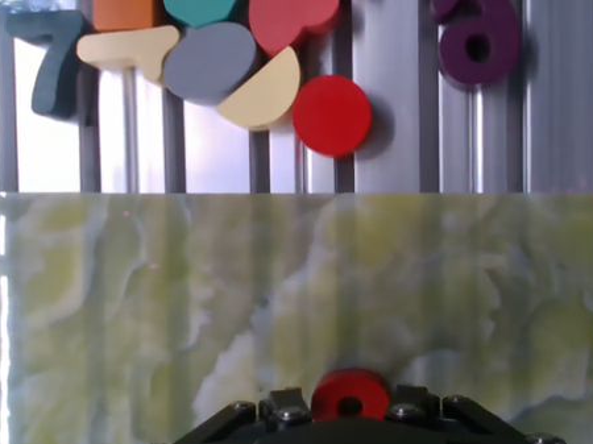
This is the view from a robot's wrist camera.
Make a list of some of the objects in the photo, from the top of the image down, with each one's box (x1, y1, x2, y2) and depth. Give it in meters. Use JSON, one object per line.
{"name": "purple number six", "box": [431, 0, 522, 87], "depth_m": 0.258}
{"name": "dark number seven", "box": [7, 11, 90, 120], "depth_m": 0.257}
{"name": "gray oval block", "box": [163, 22, 261, 105], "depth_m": 0.255}
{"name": "beige number block", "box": [76, 26, 181, 87], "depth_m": 0.257}
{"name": "yellow semicircle block", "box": [217, 47, 302, 130], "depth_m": 0.253}
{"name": "red heart block", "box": [293, 75, 373, 158], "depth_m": 0.251}
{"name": "red round block", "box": [311, 369, 390, 422], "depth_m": 0.249}

